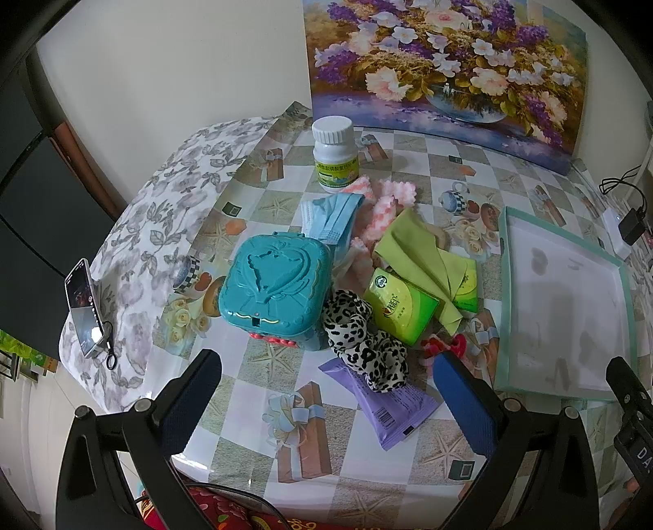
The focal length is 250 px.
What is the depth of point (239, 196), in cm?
34.9
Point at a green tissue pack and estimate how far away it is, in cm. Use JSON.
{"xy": [402, 310], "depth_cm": 20.9}
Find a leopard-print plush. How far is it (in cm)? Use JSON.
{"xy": [372, 354], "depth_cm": 17.1}
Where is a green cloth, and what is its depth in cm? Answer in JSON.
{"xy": [407, 245], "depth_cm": 24.3}
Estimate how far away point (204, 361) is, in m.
0.089
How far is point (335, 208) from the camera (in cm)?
27.6
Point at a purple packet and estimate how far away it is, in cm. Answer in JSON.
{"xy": [395, 413], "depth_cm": 18.2}
